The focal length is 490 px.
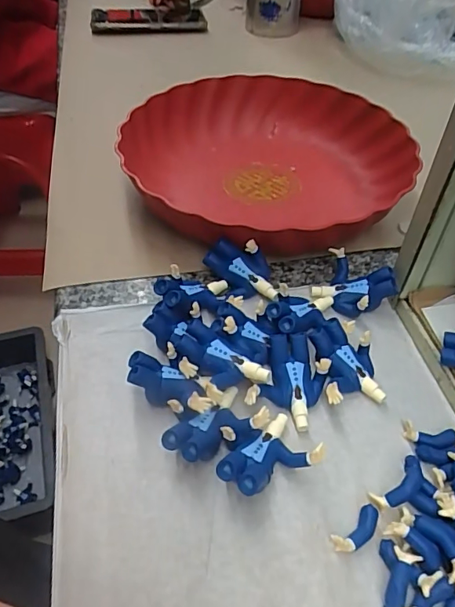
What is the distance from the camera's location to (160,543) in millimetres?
236

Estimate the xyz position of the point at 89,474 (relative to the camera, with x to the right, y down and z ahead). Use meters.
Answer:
(-0.075, 0.093, 0.263)

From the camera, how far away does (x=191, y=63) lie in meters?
0.743

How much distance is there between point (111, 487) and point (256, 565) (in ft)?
0.279

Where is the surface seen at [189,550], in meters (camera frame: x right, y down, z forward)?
(-0.018, 0.120, 0.235)

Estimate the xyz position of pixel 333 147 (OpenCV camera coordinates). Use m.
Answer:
(0.105, -0.154, 0.479)

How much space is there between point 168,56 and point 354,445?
2.163 ft

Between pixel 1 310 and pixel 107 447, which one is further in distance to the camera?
pixel 1 310

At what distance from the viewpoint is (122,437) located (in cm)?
27.8

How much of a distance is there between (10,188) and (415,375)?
1551 millimetres

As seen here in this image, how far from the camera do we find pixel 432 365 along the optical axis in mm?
310

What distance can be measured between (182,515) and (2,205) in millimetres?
1564

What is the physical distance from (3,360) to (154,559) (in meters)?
1.011

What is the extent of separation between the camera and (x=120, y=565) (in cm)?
23.1

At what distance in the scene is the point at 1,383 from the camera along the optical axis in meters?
1.128

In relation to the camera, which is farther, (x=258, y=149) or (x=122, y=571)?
(x=258, y=149)

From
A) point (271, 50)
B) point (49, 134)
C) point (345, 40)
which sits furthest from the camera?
point (49, 134)

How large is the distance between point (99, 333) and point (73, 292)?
47mm

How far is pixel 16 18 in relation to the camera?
0.935m

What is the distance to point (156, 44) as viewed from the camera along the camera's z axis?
706mm

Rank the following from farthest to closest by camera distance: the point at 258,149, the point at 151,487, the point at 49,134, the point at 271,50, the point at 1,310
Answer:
1. the point at 1,310
2. the point at 49,134
3. the point at 271,50
4. the point at 258,149
5. the point at 151,487

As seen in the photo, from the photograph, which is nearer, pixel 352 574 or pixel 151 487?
pixel 352 574

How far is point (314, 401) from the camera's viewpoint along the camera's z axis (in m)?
0.289
